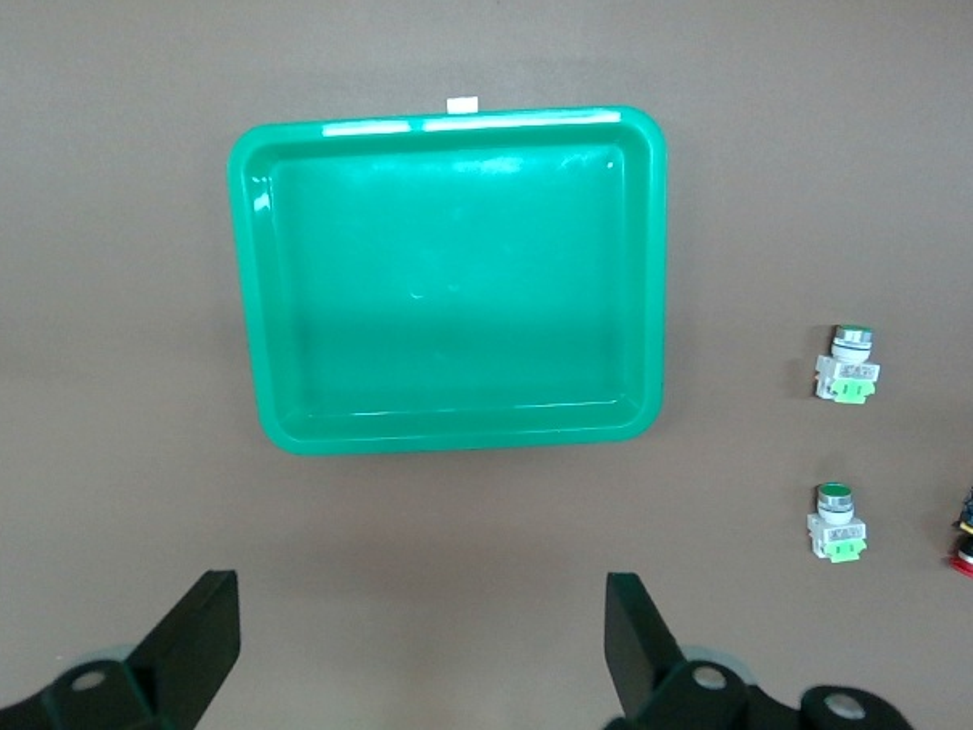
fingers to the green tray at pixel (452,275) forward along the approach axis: 35.8 cm
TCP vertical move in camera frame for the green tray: up
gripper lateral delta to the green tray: right: 0.1 cm
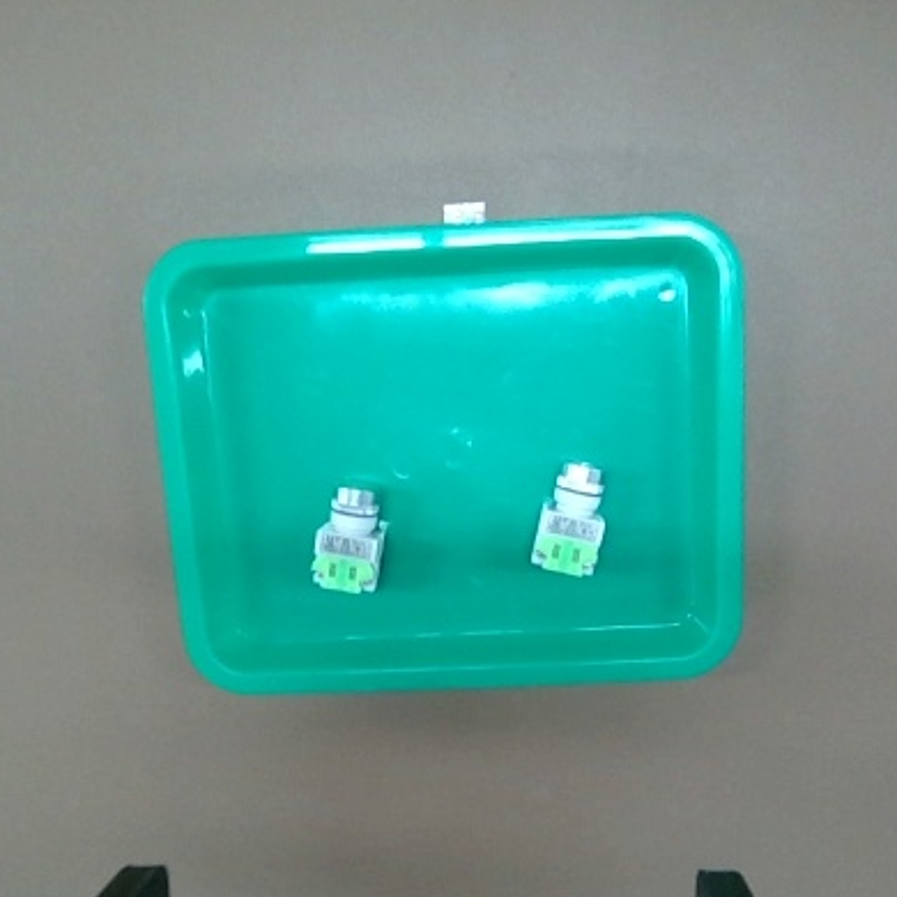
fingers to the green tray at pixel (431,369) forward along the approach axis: 37.3 cm
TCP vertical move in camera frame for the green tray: up
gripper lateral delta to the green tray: left: 2.6 cm
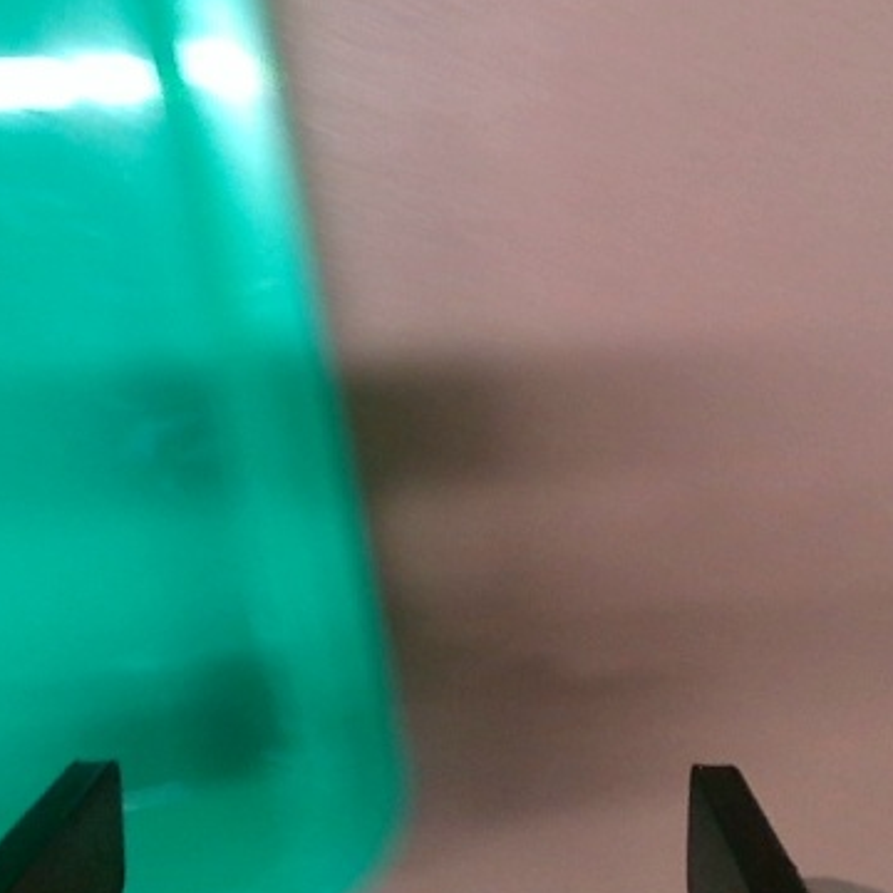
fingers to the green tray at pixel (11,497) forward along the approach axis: 4.2 cm
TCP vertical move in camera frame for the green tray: up
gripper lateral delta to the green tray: left: 8.7 cm
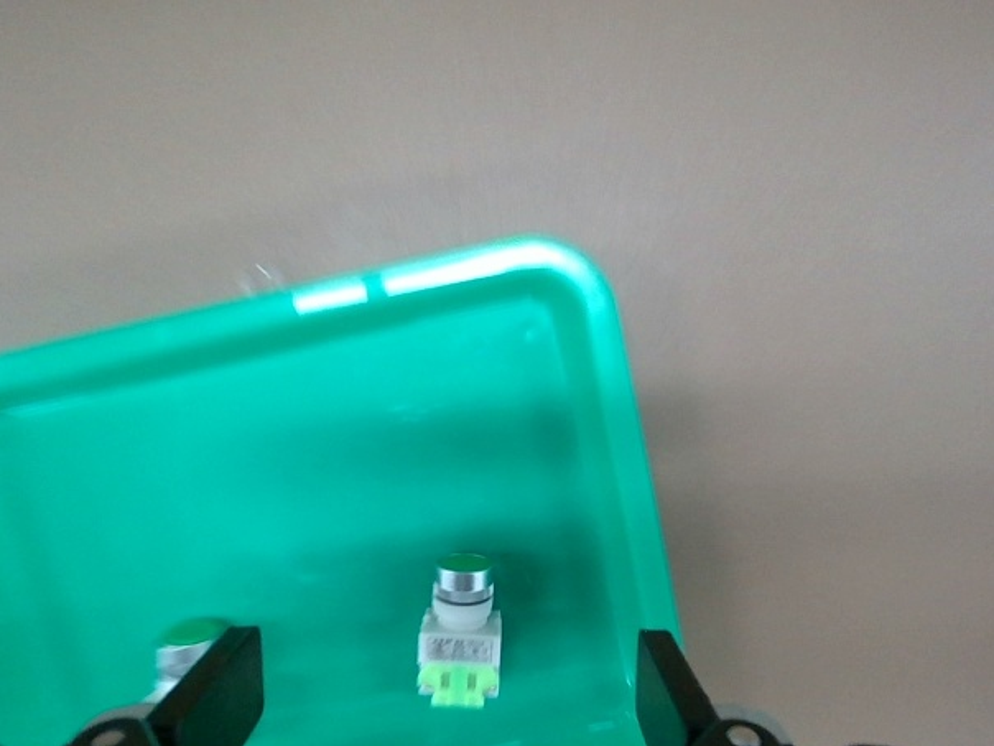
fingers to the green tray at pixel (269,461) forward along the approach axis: 14.2 cm
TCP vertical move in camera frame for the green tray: up
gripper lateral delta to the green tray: left: 9.7 cm
